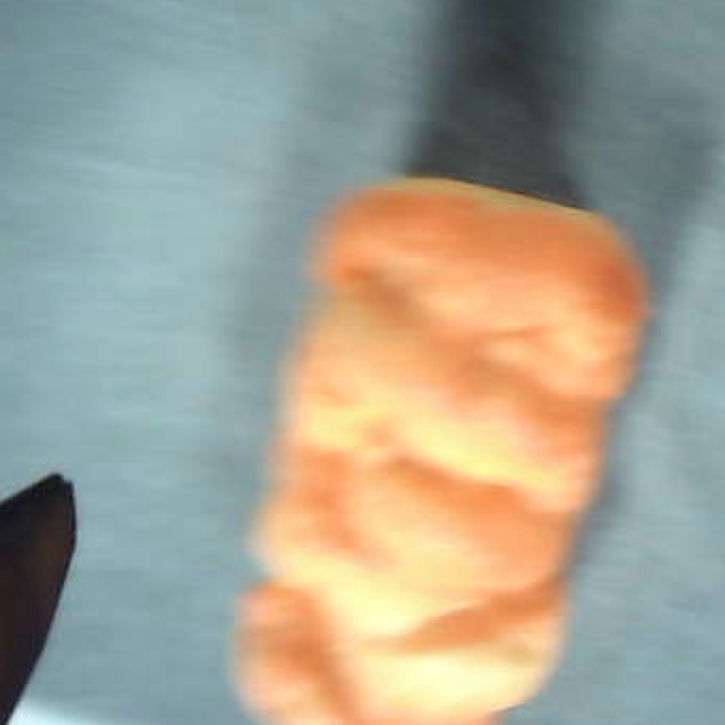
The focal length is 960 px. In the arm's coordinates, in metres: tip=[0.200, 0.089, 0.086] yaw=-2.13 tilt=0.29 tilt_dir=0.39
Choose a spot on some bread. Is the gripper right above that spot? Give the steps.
Bread: at (442, 468)
Spot straight below the gripper: (448, 435)
Error right in the picture: about 0.000 m
Error up in the picture: about -0.006 m
Picture right, in the arm's axes = (cos(yaw), sin(yaw)) = (cos(-2.13), sin(-2.13)) = (-0.531, -0.848)
Picture up, in the arm's axes = (-sin(yaw), cos(yaw)) = (0.848, -0.531)
Move = error right * picture right + error up * picture up = 0.000 * (-0.531, -0.848) + (-0.006) * (0.848, -0.531) = (-0.005, 0.003) m
Target = tip + move = (0.200, 0.089) + (-0.005, 0.003) = (0.195, 0.092) m
Length of the move = sqrt((-0.005)^2 + 0.003^2) = 0.006 m
Lined up (within 0.02 m)? 0.006 < 0.02, so yes
